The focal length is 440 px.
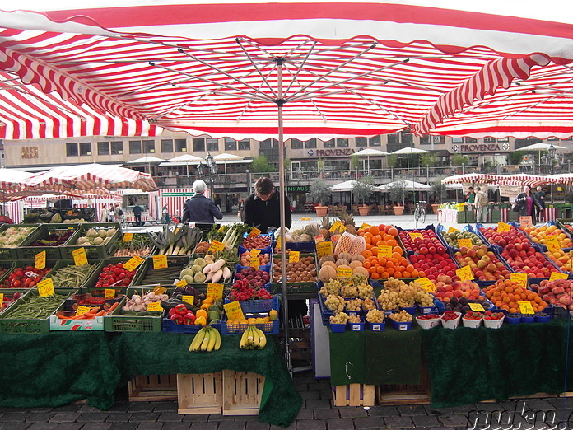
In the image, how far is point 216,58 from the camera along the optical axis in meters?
3.53

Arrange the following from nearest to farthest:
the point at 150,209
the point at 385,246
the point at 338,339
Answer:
1. the point at 338,339
2. the point at 385,246
3. the point at 150,209

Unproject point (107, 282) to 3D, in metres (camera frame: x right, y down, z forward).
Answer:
(-1.81, 0.69, 4.51)

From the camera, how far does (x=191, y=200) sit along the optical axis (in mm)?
6927

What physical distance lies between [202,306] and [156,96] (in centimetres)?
232

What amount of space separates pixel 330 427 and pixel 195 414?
109 centimetres

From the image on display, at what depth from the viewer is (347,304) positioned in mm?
3769

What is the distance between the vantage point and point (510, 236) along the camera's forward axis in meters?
5.50

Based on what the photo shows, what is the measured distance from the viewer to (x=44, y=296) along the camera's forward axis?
169 inches

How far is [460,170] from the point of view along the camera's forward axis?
1611 inches

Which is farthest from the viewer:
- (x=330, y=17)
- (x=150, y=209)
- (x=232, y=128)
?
(x=150, y=209)

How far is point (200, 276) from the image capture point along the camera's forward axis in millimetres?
4358

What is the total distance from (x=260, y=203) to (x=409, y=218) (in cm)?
2232

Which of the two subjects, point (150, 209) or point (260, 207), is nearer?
point (260, 207)

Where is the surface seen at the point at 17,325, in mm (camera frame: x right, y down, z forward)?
(-2308, 951, 3817)

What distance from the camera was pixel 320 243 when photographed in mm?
4806

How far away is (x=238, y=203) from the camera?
139 ft

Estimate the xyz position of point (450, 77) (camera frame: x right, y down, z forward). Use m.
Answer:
(1.63, -1.36, 4.41)

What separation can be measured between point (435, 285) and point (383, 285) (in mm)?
485

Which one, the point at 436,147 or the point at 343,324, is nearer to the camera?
the point at 343,324

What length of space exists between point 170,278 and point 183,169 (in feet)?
155

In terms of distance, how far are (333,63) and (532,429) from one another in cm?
332

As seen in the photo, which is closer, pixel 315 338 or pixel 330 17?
pixel 330 17
